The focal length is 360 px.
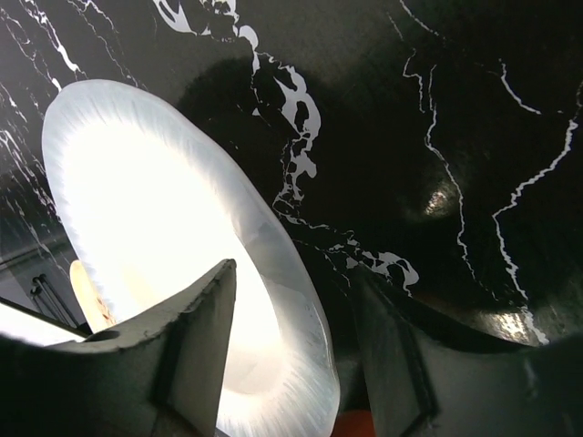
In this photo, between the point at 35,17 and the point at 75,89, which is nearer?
the point at 75,89

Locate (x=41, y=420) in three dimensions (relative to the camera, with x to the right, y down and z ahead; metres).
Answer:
(-0.030, 0.024, 0.042)

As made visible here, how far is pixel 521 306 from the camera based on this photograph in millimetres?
115

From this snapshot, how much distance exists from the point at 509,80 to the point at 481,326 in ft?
0.272

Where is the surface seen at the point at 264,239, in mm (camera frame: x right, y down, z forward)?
(-10, 6, 116)

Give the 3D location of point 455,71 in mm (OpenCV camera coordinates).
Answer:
(44, -42, 98)

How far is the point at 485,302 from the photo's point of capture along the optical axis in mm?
122

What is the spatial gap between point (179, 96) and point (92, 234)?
0.351 ft

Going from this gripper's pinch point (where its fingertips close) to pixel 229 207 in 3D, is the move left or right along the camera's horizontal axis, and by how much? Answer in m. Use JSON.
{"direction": "left", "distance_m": 0.020}

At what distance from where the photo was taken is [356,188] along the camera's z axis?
134 millimetres

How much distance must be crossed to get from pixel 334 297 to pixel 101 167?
0.427 feet

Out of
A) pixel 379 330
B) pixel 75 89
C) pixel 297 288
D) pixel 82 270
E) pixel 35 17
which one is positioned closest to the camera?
pixel 379 330

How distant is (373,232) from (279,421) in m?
0.106

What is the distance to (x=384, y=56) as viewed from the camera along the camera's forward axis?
4.23 inches

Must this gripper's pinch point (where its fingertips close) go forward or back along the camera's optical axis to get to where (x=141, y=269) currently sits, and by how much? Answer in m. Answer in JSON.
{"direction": "forward", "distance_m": 0.077}

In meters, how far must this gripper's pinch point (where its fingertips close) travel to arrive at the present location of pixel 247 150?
0.056

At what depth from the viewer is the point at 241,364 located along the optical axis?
0.675 ft

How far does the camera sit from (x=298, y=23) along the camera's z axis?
119 millimetres

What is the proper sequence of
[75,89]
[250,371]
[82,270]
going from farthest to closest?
[82,270] > [250,371] > [75,89]

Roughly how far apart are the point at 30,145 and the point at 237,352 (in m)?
0.292

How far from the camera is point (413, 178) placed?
0.119 m

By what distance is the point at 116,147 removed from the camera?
157 mm

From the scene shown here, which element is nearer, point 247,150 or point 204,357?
point 204,357

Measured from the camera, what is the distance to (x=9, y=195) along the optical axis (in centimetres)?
46.8

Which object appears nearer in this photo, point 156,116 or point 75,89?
point 156,116

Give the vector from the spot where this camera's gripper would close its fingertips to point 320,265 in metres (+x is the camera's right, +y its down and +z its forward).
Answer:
(0.013, 0.000, 0.015)

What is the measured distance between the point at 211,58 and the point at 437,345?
0.140 meters
